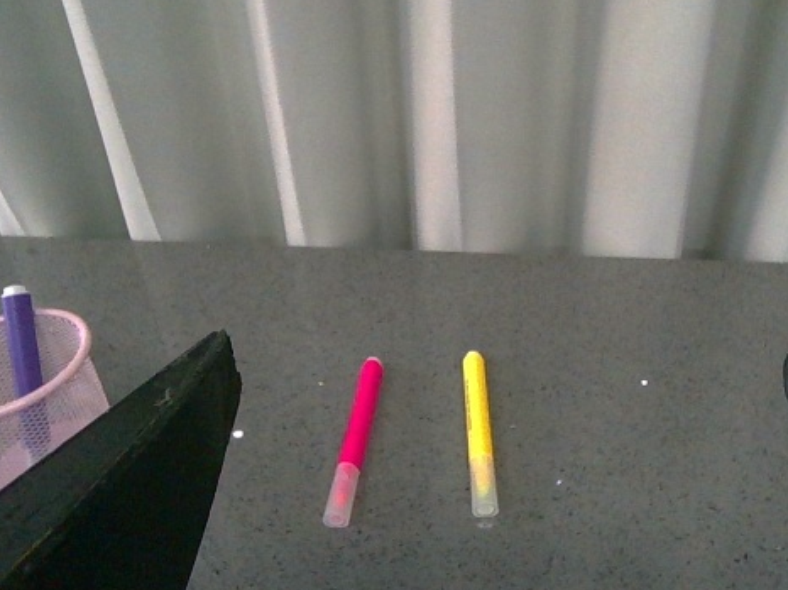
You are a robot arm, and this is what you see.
Does the pink pen seen at x=350, y=458 lie left or right of the jaws? -> Left.
How far would my fingertips travel in a straight line to get to the yellow marker seen at x=477, y=420? Measure in inches. A rough figure will do. -> Approx. 15 inches.
How far is it, along the gripper's heading, from the fingertips to the pink pen seen at x=350, y=458? Measure in inches. A rough figure will do. -> Approx. 8 inches.
